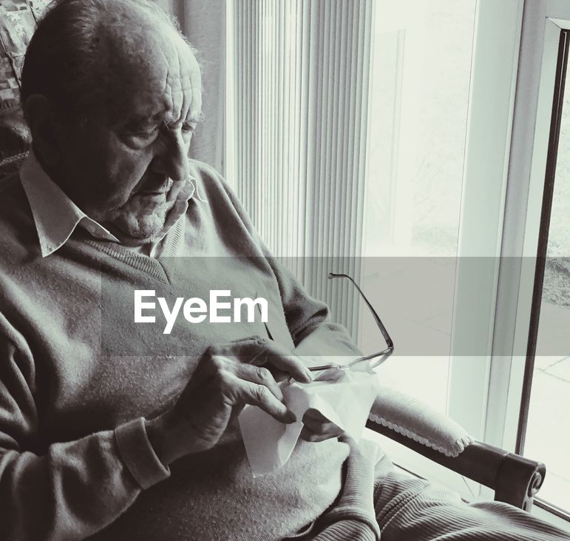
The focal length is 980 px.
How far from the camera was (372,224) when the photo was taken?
2.19 m

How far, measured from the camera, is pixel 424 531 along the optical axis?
49.2 inches

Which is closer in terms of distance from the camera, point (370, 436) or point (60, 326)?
point (60, 326)

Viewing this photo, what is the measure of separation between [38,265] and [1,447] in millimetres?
238

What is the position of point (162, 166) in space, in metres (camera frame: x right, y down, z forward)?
(-0.15, -0.13, 1.22)

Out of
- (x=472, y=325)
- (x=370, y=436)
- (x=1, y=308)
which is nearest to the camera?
(x=1, y=308)

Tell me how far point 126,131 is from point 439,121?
3.50 feet

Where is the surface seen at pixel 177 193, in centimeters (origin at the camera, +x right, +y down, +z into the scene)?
(-14, -10, 128)

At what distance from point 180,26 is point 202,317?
1.00 metres

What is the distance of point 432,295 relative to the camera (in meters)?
2.36

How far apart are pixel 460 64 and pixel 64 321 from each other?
3.68ft

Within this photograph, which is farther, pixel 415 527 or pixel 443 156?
pixel 443 156

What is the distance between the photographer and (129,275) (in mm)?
1270

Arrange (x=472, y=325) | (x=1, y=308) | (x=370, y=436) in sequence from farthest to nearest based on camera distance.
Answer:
(x=370, y=436) > (x=472, y=325) > (x=1, y=308)

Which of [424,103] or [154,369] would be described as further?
[424,103]

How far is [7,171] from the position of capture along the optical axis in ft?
4.54

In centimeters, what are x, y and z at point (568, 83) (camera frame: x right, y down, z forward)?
(52, -34, 183)

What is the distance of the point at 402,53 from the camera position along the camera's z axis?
6.70 feet

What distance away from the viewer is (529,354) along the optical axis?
2.02 metres

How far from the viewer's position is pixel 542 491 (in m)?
2.14

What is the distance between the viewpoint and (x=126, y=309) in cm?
126

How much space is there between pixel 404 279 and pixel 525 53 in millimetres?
667

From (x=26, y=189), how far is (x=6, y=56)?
28 centimetres
